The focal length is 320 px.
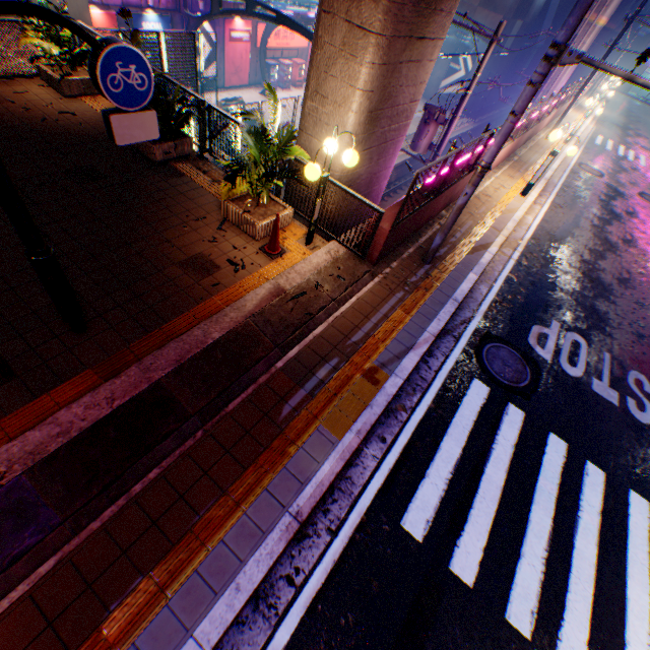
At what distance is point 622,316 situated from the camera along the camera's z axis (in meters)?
8.98

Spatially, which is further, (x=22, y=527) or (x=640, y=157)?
(x=640, y=157)

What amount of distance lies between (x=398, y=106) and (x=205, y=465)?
794 cm

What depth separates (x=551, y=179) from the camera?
14.9 meters

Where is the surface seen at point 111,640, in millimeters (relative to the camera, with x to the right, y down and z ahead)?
(-1959, 2890, 2979)

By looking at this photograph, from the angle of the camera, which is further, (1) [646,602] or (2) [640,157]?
(2) [640,157]

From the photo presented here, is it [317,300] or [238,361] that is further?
[317,300]

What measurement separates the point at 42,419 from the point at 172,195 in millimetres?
5023

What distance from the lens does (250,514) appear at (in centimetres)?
385

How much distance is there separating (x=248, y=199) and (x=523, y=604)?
788cm

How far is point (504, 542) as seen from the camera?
453cm

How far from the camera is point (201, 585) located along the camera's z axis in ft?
11.0

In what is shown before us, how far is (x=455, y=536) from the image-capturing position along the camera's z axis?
4426 millimetres

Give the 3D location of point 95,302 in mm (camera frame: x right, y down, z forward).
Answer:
(-3468, -346, 4922)

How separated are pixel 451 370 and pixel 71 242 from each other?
7.17 m

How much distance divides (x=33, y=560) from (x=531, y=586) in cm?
578

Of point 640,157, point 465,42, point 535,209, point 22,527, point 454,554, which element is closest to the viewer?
point 22,527

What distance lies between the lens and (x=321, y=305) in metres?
6.12

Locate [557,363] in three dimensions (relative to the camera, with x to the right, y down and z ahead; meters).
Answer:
(5.09, 0.84, 7.13)

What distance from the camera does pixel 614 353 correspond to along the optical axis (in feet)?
25.7

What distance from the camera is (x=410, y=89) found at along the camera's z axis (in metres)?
7.18

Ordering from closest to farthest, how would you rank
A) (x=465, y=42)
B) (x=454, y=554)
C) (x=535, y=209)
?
(x=454, y=554), (x=535, y=209), (x=465, y=42)

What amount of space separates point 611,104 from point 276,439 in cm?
5295
